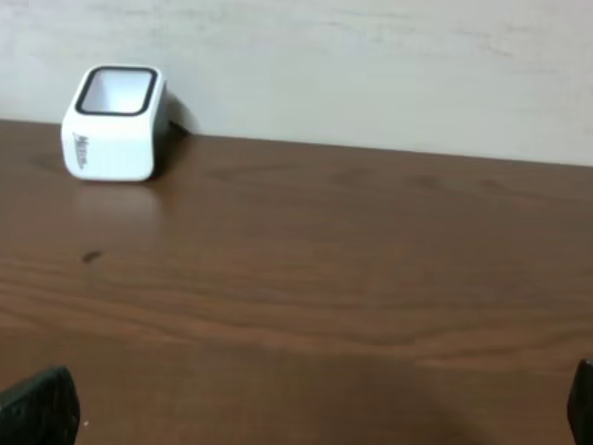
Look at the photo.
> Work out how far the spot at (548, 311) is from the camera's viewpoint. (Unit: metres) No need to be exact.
0.36
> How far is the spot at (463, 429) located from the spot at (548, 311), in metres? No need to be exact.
0.14
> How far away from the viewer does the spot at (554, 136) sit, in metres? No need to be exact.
0.57
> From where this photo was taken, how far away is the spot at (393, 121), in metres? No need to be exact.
0.58
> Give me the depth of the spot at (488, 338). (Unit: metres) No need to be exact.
0.33
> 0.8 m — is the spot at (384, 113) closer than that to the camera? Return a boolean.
true
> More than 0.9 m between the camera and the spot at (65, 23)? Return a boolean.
false
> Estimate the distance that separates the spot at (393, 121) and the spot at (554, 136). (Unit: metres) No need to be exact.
0.19
